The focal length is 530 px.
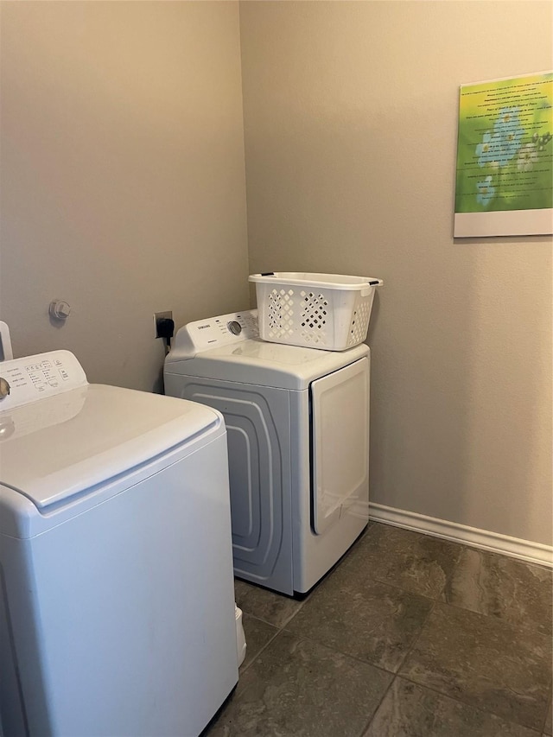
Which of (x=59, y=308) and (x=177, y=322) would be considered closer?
(x=59, y=308)

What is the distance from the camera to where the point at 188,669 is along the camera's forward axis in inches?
48.2

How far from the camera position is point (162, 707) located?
1.16 m

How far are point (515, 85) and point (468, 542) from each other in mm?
1675

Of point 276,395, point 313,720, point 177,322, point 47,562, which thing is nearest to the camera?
point 47,562

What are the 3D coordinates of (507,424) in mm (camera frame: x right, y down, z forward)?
(862, 210, 1975)

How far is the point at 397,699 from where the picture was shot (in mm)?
1426

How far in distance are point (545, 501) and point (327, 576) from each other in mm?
852

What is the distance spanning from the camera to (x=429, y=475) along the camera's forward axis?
2.18m

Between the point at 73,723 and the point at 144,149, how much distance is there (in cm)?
169

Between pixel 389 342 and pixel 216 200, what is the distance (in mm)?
941

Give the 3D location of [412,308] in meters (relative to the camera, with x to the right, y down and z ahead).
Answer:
(0.54, -0.24, 2.09)

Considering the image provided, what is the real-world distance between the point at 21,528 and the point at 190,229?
151 centimetres

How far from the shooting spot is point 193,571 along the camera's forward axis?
1.21 meters

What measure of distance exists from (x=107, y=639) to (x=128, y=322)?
1.12 metres

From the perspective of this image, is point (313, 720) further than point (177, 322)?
No

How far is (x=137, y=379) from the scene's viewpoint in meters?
1.95

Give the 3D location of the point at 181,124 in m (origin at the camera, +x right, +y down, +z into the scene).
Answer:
(-0.36, -0.93, 2.02)

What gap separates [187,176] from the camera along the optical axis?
2.08 m

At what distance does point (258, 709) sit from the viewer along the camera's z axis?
55.2 inches

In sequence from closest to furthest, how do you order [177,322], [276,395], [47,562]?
[47,562] → [276,395] → [177,322]

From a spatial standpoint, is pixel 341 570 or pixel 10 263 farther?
pixel 341 570

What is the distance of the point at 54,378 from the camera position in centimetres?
147
